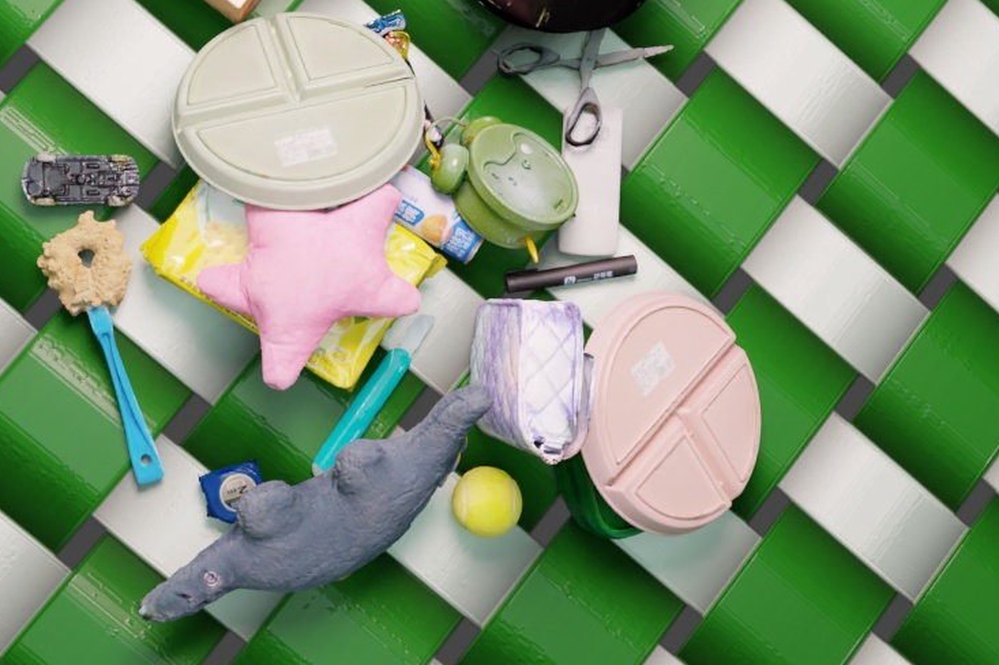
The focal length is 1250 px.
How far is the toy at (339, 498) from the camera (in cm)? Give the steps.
Edges: (139, 603), (462, 449)
Actual size parallel to the image plane ≈ 31.9 cm
Size in pixels = sqrt((462 - 139)^2 + (603 - 449)^2) = 358 px
Distance from the camera = focal length * actual size / size in pixels = 1250 * 31.9 / 358 = 111.4 cm
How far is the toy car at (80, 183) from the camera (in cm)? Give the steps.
Edges: (20, 180), (140, 180)
Actual size parallel to the image plane ≈ 11.1 cm
Size in pixels = 140 - 20 = 120 px
Distance from the camera = focal length * actual size / size in pixels = 1250 * 11.1 / 120 = 115.6 cm
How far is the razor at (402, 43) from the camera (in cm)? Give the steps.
Edges: (380, 16), (444, 144)
Actual size parallel to the image plane ≈ 13.9 cm
Size in pixels = sqrt((444 - 380)^2 + (144 - 16)^2) = 143 px
Distance from the camera = focal length * actual size / size in pixels = 1250 * 13.9 / 143 = 121.5 cm
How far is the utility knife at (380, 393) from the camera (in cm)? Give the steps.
Edges: (422, 312), (323, 471)
Actual size parallel to the image plane ≈ 17.7 cm
Size in pixels = sqrt((422 - 323)^2 + (471 - 312)^2) = 187 px
Distance from the camera = focal length * actual size / size in pixels = 1250 * 17.7 / 187 = 118.3 cm
